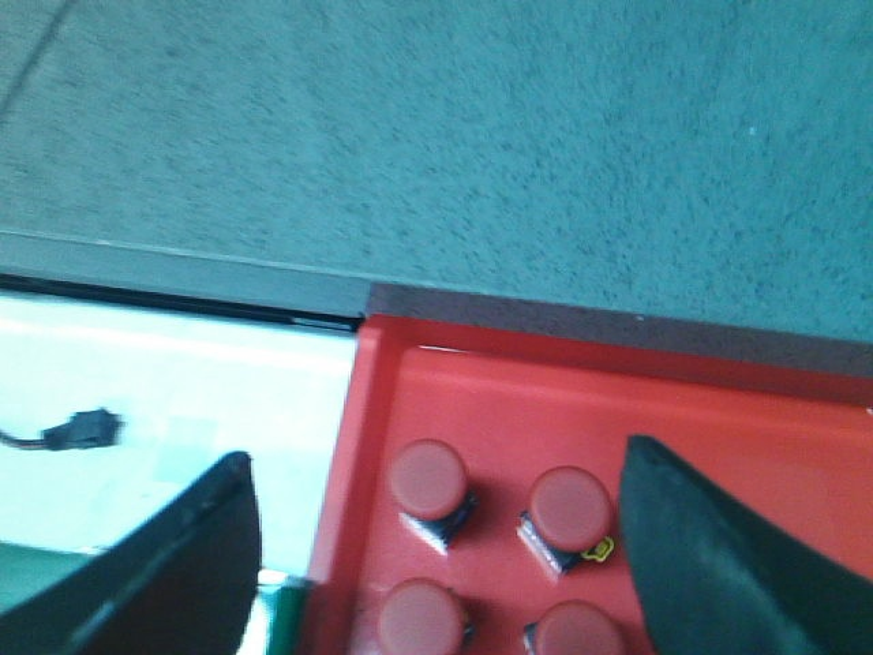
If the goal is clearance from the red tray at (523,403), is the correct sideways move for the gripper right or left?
left

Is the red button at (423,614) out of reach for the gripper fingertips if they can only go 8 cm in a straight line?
yes

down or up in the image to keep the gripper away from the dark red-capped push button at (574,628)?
up

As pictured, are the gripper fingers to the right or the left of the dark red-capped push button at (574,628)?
left

